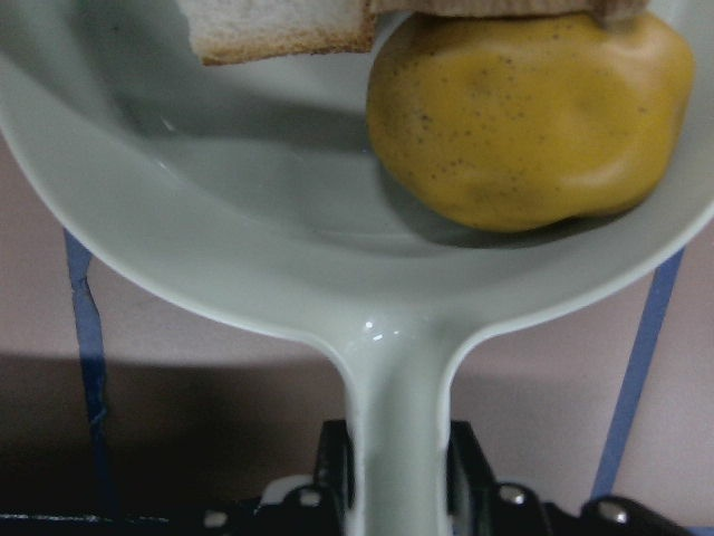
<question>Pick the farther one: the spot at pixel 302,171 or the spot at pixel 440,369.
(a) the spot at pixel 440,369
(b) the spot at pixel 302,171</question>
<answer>(b) the spot at pixel 302,171</answer>
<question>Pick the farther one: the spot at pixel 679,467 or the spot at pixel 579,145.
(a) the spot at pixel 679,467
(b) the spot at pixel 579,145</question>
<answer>(a) the spot at pixel 679,467</answer>
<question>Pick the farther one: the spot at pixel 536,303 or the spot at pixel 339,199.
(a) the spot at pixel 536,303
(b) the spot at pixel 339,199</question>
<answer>(b) the spot at pixel 339,199</answer>
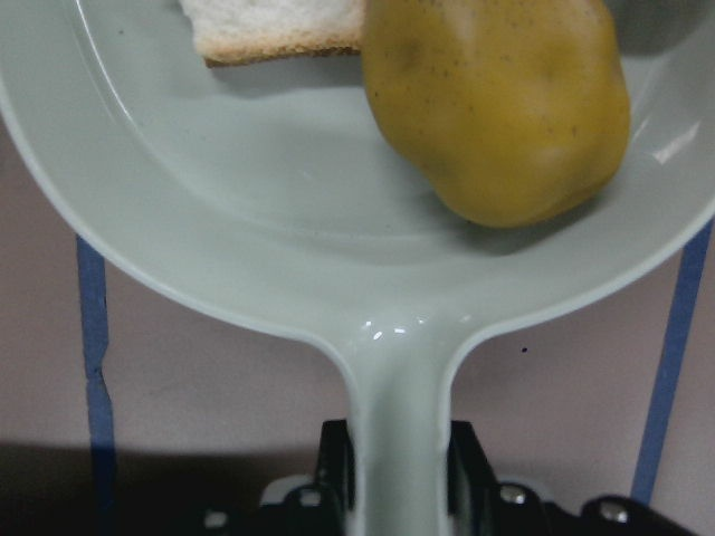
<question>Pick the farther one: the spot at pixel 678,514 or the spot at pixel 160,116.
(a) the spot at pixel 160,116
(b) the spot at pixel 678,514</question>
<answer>(b) the spot at pixel 678,514</answer>
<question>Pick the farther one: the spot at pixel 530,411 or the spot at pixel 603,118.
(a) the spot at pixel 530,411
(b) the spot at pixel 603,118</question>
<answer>(a) the spot at pixel 530,411</answer>
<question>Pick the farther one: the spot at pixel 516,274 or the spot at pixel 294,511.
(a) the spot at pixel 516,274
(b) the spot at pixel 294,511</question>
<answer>(a) the spot at pixel 516,274</answer>
